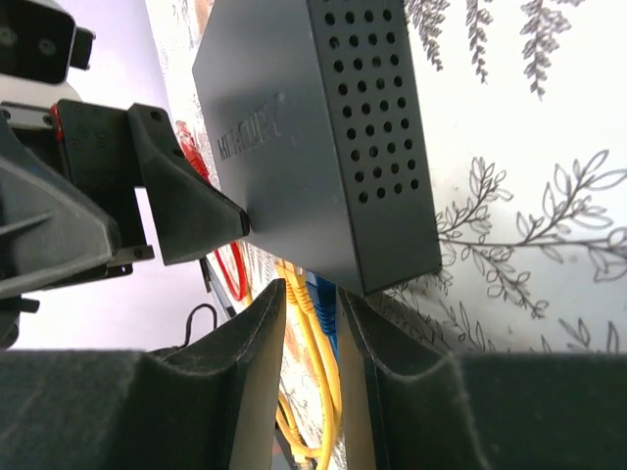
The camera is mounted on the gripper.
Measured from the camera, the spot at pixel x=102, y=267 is 204 millimeters away.
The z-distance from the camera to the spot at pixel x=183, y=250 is 213 millimeters.
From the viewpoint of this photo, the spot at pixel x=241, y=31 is 127 millimeters away.
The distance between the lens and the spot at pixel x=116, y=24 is 586 millimeters.
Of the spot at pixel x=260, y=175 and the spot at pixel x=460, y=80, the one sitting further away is the spot at pixel x=260, y=175.
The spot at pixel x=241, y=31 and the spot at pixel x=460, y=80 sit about 81 millimeters from each other.
